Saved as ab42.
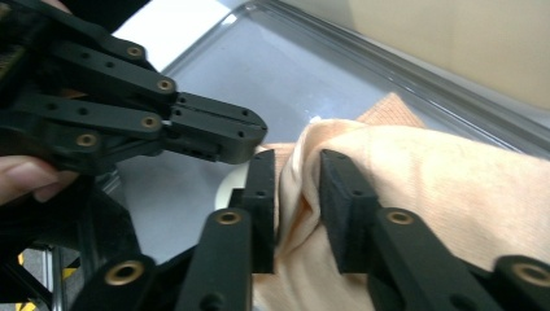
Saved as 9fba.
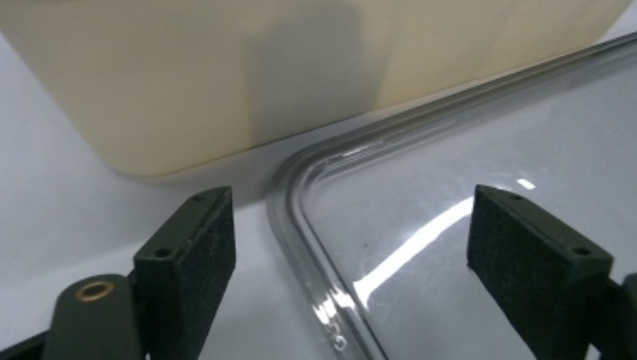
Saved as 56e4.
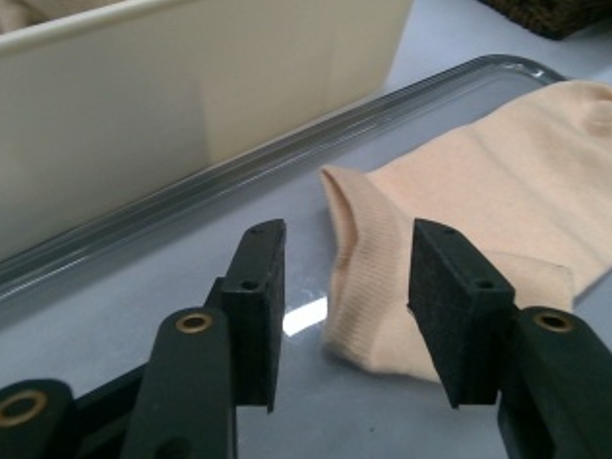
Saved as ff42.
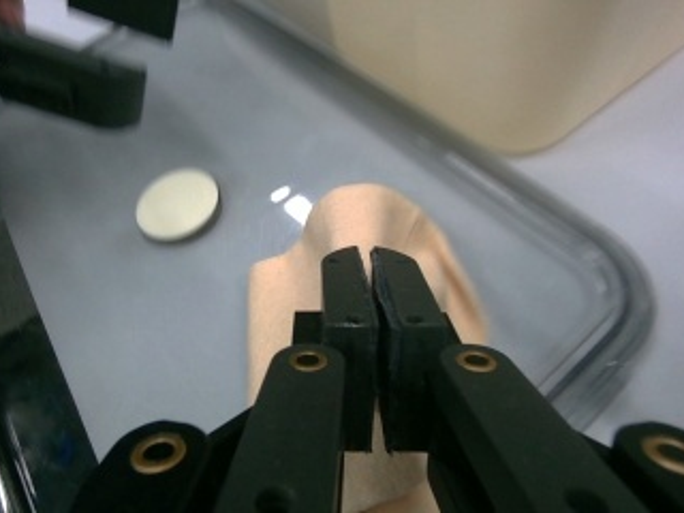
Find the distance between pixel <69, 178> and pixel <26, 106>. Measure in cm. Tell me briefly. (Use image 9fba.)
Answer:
Roughly 5.0 centimeters.
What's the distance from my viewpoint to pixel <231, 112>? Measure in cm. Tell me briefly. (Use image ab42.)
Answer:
It's 12.3 centimeters away.
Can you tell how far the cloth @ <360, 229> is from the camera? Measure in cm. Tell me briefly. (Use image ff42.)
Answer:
11.9 centimeters from the camera.
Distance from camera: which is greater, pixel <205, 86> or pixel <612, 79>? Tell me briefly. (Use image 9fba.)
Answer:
I think pixel <612, 79>.
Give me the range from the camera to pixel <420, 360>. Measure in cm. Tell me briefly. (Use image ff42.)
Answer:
It's 7.4 centimeters away.
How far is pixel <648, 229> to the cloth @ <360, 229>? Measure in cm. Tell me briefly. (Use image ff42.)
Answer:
About 11.0 centimeters, straight-line.
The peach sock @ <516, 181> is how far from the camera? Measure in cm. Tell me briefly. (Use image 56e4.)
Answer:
Depth: 17.0 centimeters.
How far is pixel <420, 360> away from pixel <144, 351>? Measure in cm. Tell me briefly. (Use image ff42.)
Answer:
I'd say 11.7 centimeters.
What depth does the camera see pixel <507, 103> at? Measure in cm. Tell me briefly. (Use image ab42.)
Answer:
Depth: 11.2 centimeters.
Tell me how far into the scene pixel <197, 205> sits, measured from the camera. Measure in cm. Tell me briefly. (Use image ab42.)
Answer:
The depth is 15.4 centimeters.
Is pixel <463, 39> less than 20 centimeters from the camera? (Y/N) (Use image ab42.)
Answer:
Y.
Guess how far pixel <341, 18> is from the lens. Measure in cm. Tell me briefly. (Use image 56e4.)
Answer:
I'd estimate 15.5 centimeters.
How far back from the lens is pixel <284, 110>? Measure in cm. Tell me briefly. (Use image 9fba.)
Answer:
Pixel <284, 110> sits about 13.9 centimeters away.
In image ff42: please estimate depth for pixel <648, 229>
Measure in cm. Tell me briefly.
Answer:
Looks like 16.2 centimeters.
